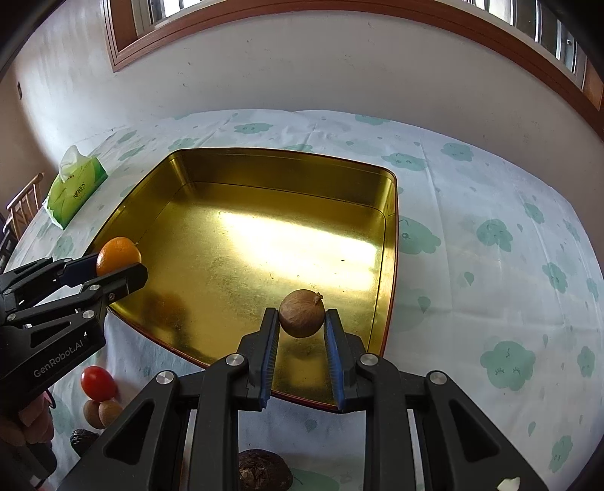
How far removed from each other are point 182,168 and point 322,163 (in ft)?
0.518

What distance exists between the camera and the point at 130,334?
148mm

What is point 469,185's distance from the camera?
0.243 metres

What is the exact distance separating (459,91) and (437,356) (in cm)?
51.5

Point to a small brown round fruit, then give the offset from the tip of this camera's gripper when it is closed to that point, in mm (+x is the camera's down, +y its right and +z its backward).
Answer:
[301,313], offset (-9, -1, 19)

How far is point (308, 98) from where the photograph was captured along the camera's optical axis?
1.475 feet

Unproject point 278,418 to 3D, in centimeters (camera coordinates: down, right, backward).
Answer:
(10.0, -1.4, -11.8)

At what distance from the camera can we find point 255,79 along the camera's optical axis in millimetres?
436

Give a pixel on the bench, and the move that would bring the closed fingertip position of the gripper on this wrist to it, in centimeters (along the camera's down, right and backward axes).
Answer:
(491, 196), offset (-11.9, 26.0, -10.3)

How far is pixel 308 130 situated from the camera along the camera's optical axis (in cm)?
31.7

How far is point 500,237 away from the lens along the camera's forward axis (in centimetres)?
19.3

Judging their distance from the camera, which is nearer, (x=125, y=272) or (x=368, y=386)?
(x=368, y=386)

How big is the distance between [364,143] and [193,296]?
291 mm

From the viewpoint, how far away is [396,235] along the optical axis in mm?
132

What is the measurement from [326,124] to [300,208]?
0.204 meters

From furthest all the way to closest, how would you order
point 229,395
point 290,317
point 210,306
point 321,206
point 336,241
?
point 321,206
point 336,241
point 210,306
point 290,317
point 229,395

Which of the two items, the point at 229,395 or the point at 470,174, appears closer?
the point at 229,395

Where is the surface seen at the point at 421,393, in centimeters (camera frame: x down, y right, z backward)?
(4.7, 4.1, -6.1)

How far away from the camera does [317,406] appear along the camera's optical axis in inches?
3.39

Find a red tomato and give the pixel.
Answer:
(98, 383)
